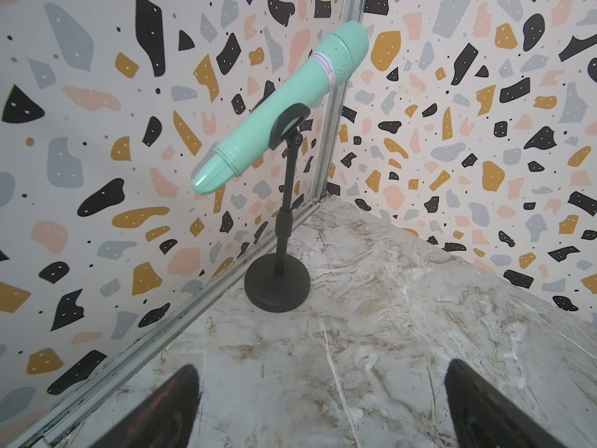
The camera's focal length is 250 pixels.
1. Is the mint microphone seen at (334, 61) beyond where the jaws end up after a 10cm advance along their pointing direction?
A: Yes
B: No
A
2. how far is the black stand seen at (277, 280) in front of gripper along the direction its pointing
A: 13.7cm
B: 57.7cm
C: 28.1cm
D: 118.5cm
C
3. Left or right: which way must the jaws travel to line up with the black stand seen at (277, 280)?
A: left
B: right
A
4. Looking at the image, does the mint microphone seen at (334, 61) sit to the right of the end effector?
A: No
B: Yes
B
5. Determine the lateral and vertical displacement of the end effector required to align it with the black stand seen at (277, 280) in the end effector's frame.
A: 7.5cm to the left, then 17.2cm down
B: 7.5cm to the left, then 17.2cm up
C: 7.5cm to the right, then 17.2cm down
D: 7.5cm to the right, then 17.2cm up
A
